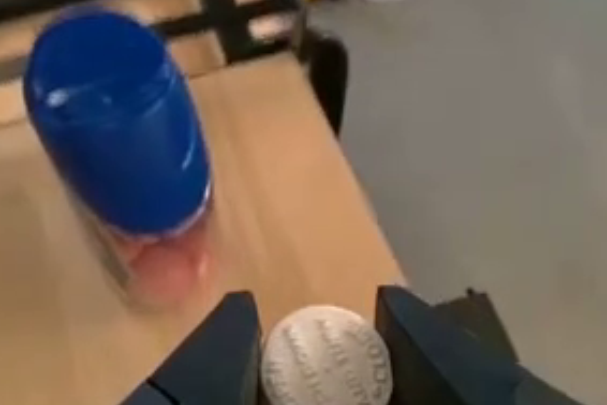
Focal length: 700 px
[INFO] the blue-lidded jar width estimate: 3.8 centimetres.
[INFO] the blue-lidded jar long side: 8.8 centimetres.
